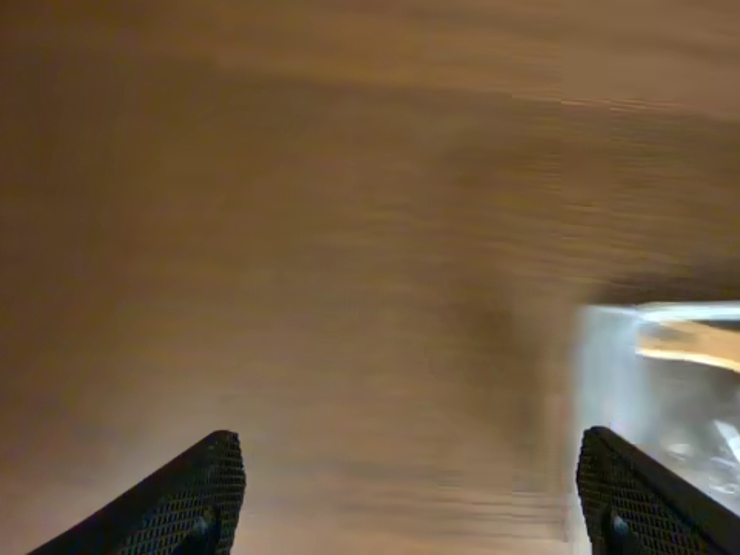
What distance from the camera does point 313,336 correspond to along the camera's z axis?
315 millimetres

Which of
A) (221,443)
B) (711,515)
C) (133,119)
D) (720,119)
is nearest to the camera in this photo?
(711,515)

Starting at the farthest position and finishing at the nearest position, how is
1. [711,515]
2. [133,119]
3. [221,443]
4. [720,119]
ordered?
[133,119] → [720,119] → [221,443] → [711,515]

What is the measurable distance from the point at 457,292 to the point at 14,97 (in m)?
0.300

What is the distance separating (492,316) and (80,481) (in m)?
0.287

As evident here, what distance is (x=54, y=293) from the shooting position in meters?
0.335

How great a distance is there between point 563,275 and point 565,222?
32mm

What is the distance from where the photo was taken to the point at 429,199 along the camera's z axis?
0.989ft

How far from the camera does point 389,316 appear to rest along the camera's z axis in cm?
30.9

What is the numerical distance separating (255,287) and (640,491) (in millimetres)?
274

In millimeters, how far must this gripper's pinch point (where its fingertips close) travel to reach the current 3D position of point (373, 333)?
216

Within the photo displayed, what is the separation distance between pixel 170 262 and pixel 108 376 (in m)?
0.085

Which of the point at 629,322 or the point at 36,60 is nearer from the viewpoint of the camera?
the point at 629,322

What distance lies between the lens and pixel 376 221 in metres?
0.306

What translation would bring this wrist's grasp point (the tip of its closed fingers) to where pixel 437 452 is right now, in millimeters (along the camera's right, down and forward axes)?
(35, 76, 215)

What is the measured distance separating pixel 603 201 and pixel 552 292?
0.062 m

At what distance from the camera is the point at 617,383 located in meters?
0.294

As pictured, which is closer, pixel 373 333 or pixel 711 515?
pixel 711 515

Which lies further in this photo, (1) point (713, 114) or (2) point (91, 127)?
(2) point (91, 127)

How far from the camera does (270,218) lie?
314 millimetres

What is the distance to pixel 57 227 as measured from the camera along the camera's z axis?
332mm

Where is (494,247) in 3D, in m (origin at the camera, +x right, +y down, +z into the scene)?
(0.076, -0.018, 0.298)

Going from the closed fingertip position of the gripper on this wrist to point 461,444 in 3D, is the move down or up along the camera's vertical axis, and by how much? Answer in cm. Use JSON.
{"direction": "down", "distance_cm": 7.0}

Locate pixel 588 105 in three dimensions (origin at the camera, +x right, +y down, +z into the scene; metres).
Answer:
(0.130, -0.102, 0.287)

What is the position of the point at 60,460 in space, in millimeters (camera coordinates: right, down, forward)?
(-200, 119, 341)

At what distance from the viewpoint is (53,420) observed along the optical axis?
1.116 ft

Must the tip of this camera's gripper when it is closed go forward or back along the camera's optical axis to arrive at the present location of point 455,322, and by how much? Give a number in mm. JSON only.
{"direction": "forward", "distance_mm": 209}
